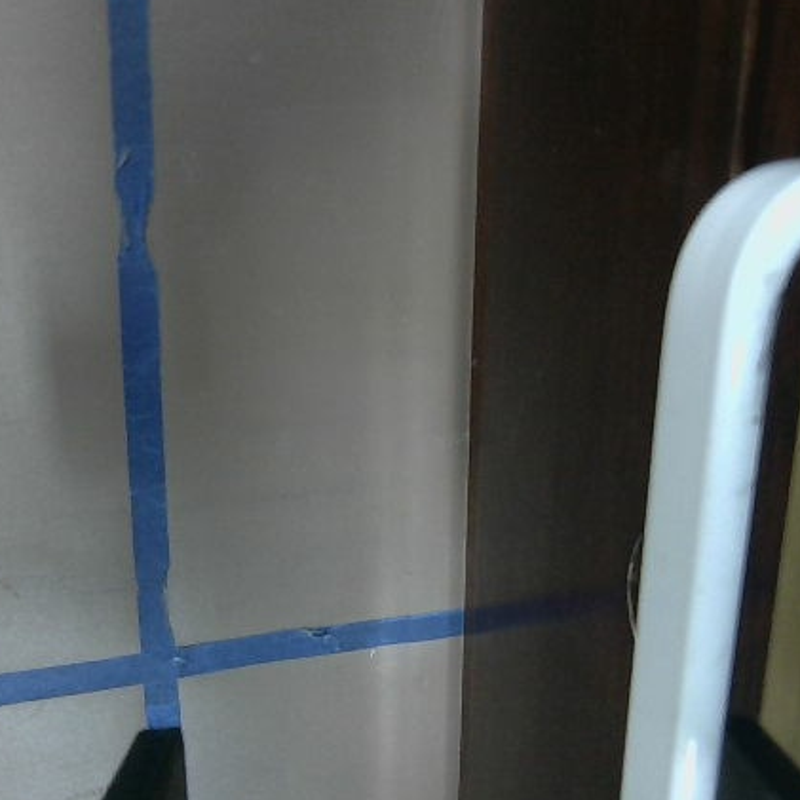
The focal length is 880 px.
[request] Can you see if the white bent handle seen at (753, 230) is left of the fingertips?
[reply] no
